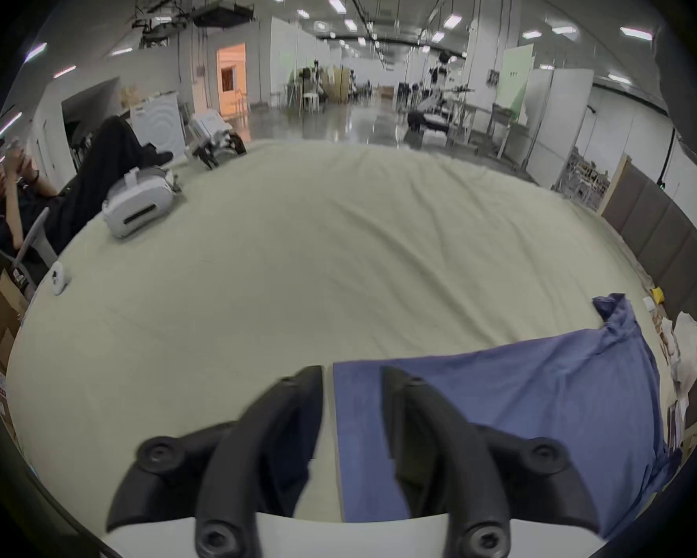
In this image, the depth of the spot at (464, 336) is roughly 208 millimeters.
Of the spot at (367, 115) and the spot at (252, 297), the one farther from the camera is the spot at (367, 115).
Measured from the camera, the spot at (464, 137) is 2824 millimeters away.
